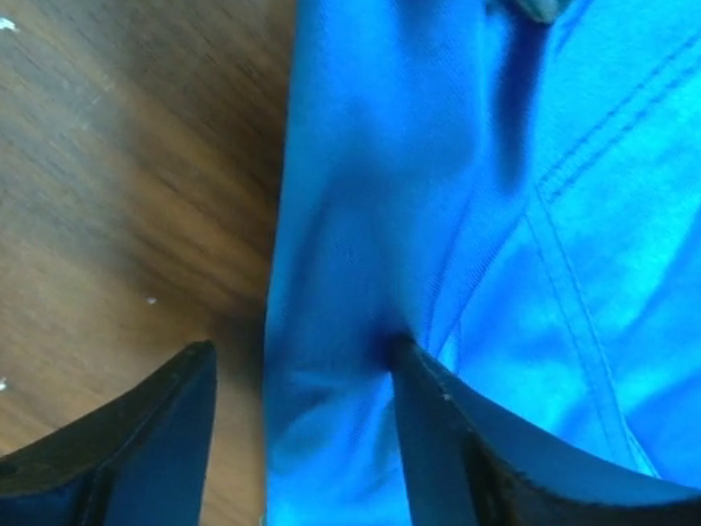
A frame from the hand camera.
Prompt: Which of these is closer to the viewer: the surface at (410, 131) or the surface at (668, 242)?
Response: The surface at (410, 131)

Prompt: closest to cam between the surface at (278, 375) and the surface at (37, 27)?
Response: The surface at (37, 27)

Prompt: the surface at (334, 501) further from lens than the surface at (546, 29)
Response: Yes

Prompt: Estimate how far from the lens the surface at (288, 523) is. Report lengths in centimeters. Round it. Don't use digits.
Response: Eighteen centimetres

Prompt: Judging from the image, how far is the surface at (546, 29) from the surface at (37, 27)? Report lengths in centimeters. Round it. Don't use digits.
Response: Ten centimetres

